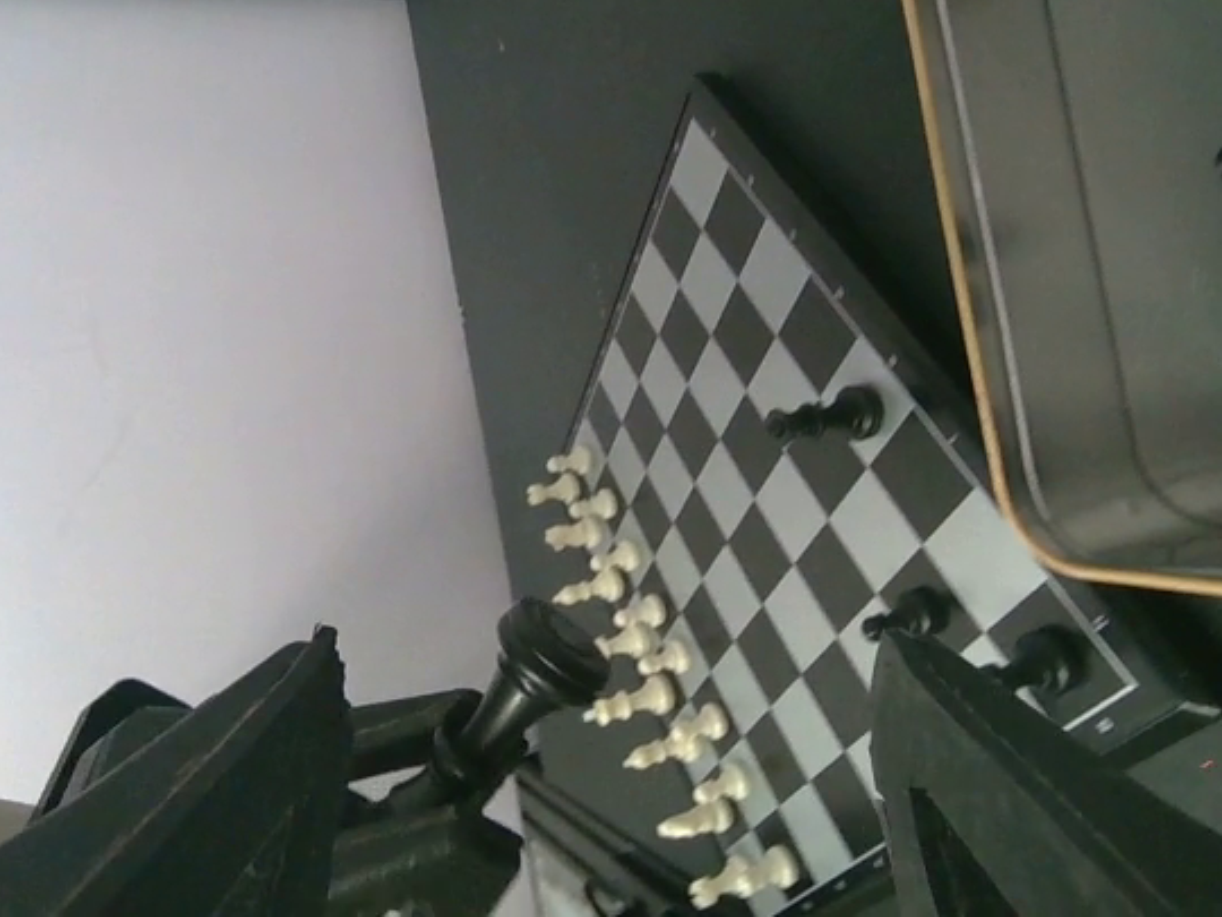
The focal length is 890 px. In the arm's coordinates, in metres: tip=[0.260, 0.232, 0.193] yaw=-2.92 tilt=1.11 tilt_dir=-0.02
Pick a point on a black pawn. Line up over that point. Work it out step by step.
Black pawn: pixel (856, 413)
Spot straight below the gripper: right of the picture
Error right in the picture ≈ -0.136 m
Error up in the picture ≈ -0.027 m
Picture right, in the arm's axes = (cos(yaw), sin(yaw)) = (cos(-2.92), sin(-2.92)) = (-0.976, -0.220)
Picture up, in the arm's axes = (-sin(yaw), cos(yaw)) = (0.220, -0.976)
Move = error right · picture right + error up · picture up = -0.136 · (-0.976, -0.220) + (-0.027) · (0.220, -0.976) = (0.127, 0.056) m
New position = tip + move = (0.260, 0.232) + (0.127, 0.056) = (0.387, 0.288) m
Length of the move = √(0.127² + 0.056²) = 0.139 m
Lined up before moving (within 0.02 m)? 0.139 ≥ 0.02, so no
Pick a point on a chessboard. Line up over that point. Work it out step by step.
Chessboard: pixel (770, 544)
Spot straight below the gripper: right of the picture
Error right in the picture ≈ -0.190 m
Error up in the picture ≈ -0.096 m
Picture right, in the arm's axes = (cos(yaw), sin(yaw)) = (cos(-2.92), sin(-2.92)) = (-0.976, -0.220)
Picture up, in the arm's axes = (-sin(yaw), cos(yaw)) = (0.220, -0.976)
Move = error right · picture right + error up · picture up = -0.190 · (-0.976, -0.220) + (-0.096) · (0.220, -0.976) = (0.164, 0.135) m
New position = tip + move = (0.260, 0.232) + (0.164, 0.135) = (0.424, 0.367) m
Length of the move = √(0.164² + 0.135²) = 0.212 m
Lined up before moving (within 0.02 m)? 0.212 ≥ 0.02, so no
